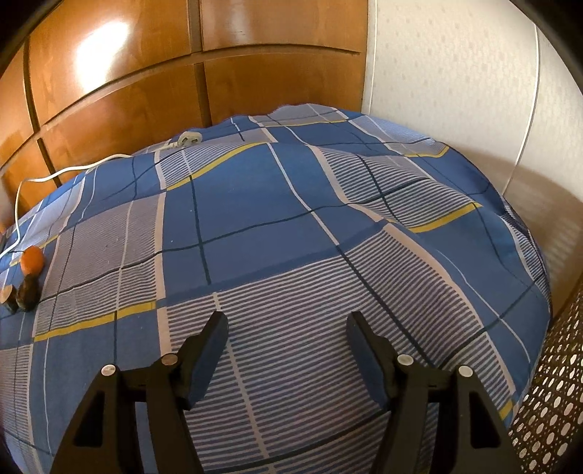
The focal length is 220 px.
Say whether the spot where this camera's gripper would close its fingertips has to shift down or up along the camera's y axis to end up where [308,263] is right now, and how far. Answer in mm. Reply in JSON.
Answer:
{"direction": "up", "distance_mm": 31}

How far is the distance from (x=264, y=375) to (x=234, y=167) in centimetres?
19.3

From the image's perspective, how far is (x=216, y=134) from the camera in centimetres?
32.9

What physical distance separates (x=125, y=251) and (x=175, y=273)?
0.067 metres

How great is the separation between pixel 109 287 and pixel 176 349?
0.289 ft

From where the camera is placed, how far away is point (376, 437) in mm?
73

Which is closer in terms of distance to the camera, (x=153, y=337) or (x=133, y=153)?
(x=153, y=337)

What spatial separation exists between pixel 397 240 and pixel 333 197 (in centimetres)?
7.8

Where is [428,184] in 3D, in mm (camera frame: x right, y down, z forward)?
(136, -68, 176)

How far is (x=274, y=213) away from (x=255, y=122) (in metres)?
0.270

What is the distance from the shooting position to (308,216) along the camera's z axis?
0.598ft

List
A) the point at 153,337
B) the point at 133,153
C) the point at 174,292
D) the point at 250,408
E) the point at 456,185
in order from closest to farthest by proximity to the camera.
the point at 250,408 < the point at 153,337 < the point at 174,292 < the point at 456,185 < the point at 133,153

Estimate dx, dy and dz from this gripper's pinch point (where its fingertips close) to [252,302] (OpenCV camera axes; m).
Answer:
(-0.022, -0.008, 0.001)

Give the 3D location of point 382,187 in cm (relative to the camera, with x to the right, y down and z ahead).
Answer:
(9.0, -6.4, 19.2)

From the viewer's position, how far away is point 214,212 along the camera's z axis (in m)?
0.189

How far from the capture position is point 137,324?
117 mm

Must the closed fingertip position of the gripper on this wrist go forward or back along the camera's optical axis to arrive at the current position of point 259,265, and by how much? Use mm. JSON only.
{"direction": "forward", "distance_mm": 20}

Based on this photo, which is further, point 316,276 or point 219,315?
point 316,276

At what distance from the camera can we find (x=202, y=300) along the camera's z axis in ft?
0.428

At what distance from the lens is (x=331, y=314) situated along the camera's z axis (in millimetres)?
124

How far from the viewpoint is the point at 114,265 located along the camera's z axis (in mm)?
150

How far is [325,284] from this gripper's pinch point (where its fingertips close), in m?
0.030

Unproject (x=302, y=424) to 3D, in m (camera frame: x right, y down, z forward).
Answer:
(0.007, 0.078, 0.081)

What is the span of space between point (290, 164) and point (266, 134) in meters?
0.145

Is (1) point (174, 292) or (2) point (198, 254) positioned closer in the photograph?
(1) point (174, 292)

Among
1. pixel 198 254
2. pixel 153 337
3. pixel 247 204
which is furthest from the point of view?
pixel 247 204

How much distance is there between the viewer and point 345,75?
38.8 cm
